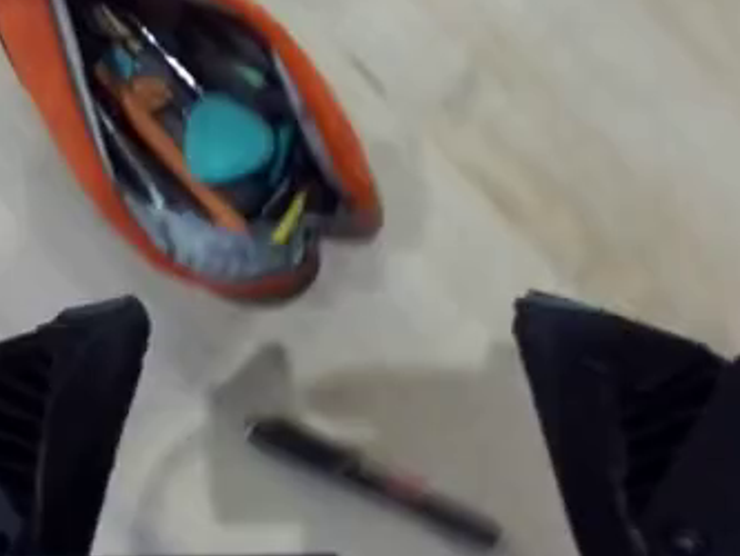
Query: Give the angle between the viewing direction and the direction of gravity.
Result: 5 degrees.
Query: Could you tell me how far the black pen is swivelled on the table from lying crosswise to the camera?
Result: 24 degrees.
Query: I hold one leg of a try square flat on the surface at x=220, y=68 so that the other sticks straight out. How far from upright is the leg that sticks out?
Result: 7 degrees.
